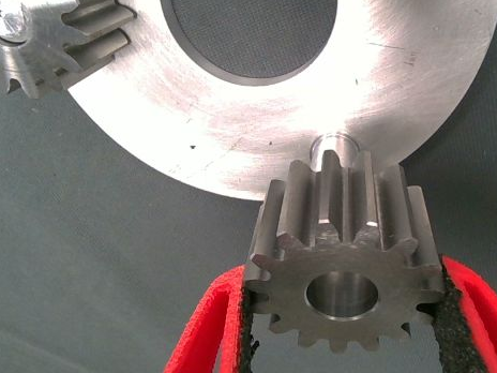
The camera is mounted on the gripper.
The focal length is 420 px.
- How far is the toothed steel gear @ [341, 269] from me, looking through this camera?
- About 8.1 cm.
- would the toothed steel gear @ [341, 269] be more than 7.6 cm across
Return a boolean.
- False
